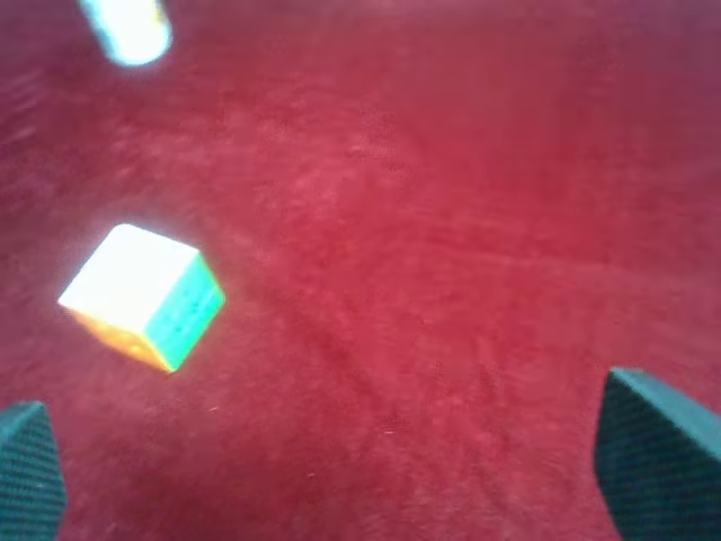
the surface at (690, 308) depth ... 394 mm
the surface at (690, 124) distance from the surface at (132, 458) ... 409 mm
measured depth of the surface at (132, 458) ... 390 mm
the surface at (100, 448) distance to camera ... 396 mm
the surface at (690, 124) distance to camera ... 465 mm
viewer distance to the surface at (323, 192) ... 476 mm
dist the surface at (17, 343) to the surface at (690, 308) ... 407 mm
